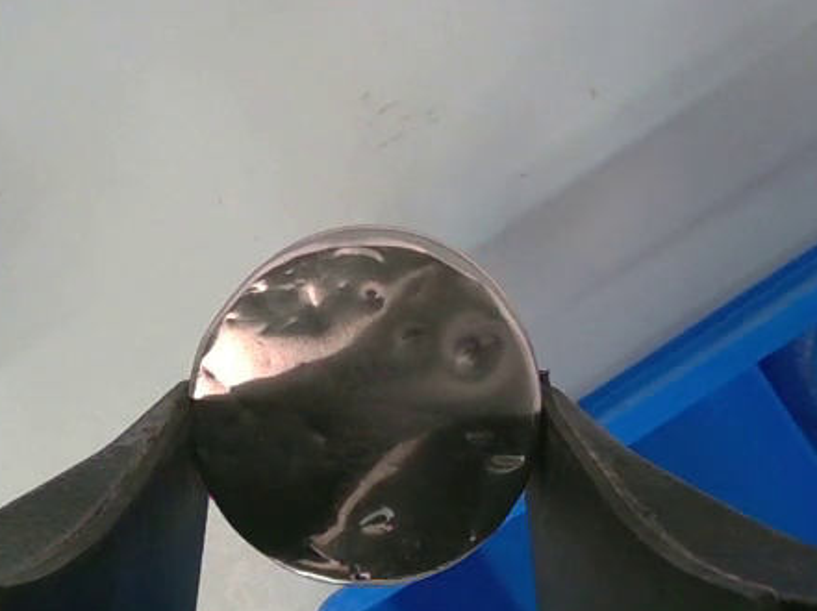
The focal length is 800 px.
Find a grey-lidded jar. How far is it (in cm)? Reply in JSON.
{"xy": [367, 402], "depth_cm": 12.6}
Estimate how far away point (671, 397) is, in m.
0.254
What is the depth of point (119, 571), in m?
0.082
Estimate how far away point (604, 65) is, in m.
0.343
